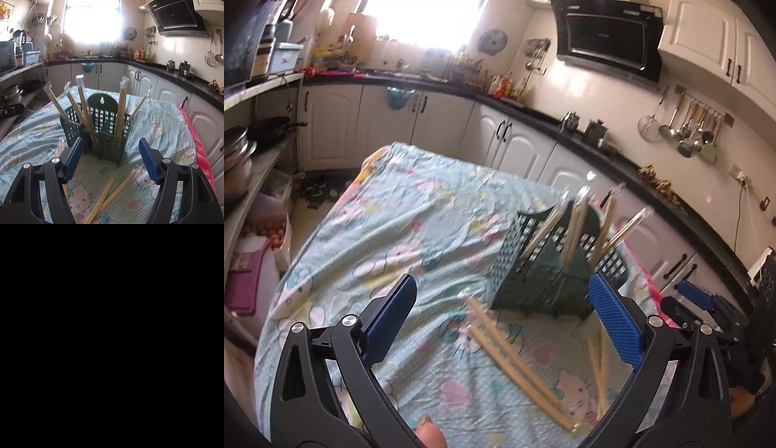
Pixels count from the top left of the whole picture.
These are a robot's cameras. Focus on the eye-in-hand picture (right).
(1) How long would a straight line from point x=389, y=57 to the cartoon-print cloth near x=390, y=220 be? Write numbers in words.
Solution: one thousand seven hundred forty-nine millimetres
(2) By how much does the camera's distance to point x=389, y=57 exceed its distance to point x=505, y=296? Write numbers in words.
Solution: nine hundred thirty-three millimetres
(3) As seen in the photo, which lies farther from the camera: point x=544, y=341 or the cartoon-print cloth near x=390, y=220?
Solution: the cartoon-print cloth near x=390, y=220
(4) Quick one: depth of point x=447, y=286? Write numbers in words.
Solution: two hundred seventy-nine millimetres
(5) Say which is nearer to the lens: point x=464, y=137 or point x=388, y=131.
Solution: point x=388, y=131
(6) Estimate the true distance between point x=544, y=341 and point x=447, y=286. Write numbers in words.
Solution: one hundred fifty-six millimetres
(7) Distance from camera to point x=608, y=113: does it exceed 690 millimetres? (Y/N)
Solution: Y
